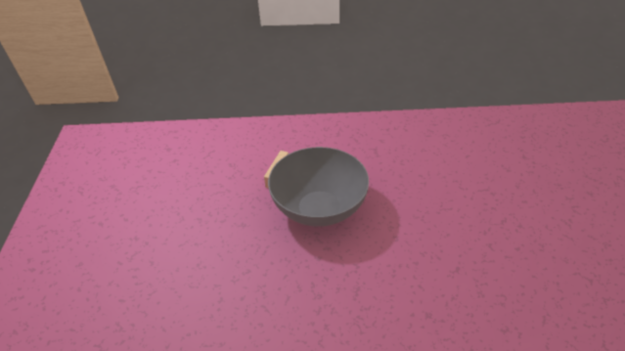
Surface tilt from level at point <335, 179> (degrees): 43°
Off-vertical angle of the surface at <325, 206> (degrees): 90°
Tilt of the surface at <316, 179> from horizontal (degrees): 40°
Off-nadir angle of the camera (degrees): 47°
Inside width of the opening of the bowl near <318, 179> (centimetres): 19 centimeters
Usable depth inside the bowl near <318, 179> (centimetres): 7 centimeters
